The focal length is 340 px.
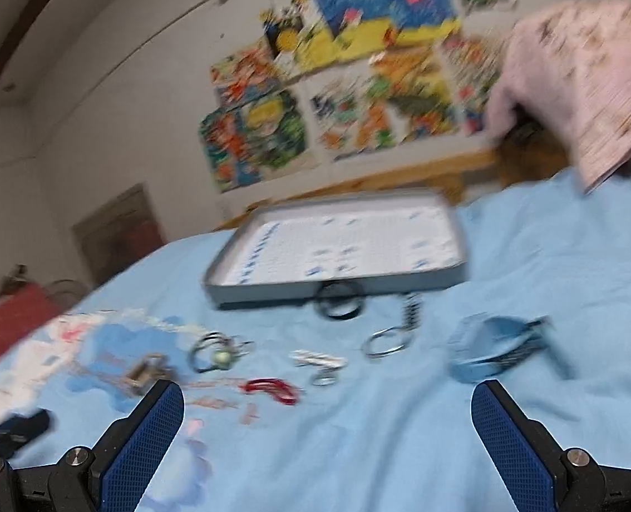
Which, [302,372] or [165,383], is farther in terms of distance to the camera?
[302,372]

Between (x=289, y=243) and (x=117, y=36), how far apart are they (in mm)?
1865

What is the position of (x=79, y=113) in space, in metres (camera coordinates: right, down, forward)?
(-1.521, -0.962, 1.688)

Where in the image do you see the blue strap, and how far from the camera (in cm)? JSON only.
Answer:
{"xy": [494, 350], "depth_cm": 22.7}

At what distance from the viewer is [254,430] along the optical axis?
0.803ft

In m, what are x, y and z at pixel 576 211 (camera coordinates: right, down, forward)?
(0.342, -0.067, 0.353)

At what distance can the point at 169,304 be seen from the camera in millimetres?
500

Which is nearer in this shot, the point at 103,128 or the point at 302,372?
the point at 302,372

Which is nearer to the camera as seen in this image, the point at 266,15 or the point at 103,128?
the point at 266,15

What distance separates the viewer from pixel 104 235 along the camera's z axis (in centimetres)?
196.8

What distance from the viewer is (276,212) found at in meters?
0.652

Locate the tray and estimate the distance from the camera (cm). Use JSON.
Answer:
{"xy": [345, 242], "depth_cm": 53.3}

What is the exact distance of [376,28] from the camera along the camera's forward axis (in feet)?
3.536

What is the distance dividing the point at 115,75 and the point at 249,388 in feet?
6.533

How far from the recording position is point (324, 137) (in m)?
1.310

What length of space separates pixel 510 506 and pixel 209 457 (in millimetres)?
218

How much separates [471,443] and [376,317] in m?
0.207

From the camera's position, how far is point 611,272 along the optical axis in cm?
21.8

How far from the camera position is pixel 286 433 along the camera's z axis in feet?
0.762
